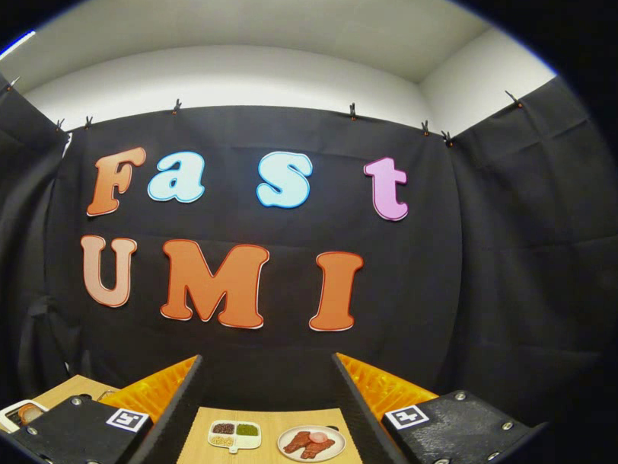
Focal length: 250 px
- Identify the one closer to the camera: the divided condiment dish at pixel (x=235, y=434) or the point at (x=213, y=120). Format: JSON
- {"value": "divided condiment dish at pixel (x=235, y=434)"}
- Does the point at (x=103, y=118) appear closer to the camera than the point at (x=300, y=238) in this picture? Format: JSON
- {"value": false}
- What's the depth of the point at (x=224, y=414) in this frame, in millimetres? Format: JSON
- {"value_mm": 592}
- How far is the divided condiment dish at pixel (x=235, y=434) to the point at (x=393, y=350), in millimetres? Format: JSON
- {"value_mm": 622}
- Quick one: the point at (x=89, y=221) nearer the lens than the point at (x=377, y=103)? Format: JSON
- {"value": true}
